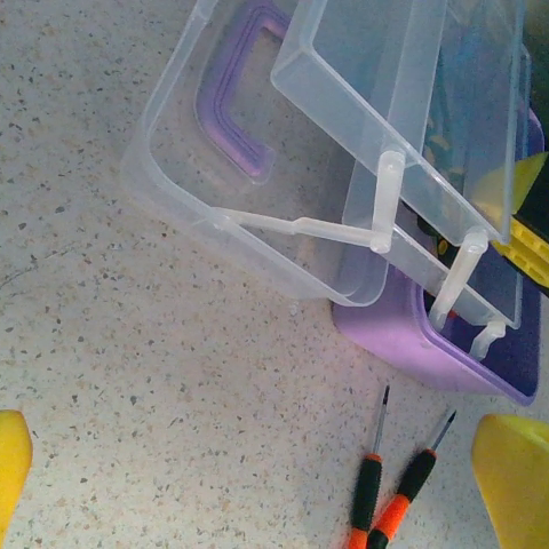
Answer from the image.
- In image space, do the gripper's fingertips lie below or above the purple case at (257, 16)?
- In the image, the gripper's fingertips are below the purple case at (257, 16).
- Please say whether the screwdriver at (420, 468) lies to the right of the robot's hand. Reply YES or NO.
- YES.
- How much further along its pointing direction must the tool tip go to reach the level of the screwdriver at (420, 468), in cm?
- About 15.5 centimeters, forward only.
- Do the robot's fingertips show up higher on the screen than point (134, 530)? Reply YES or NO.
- YES.
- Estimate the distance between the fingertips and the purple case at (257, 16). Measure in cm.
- 30.2 centimeters in a straight line.
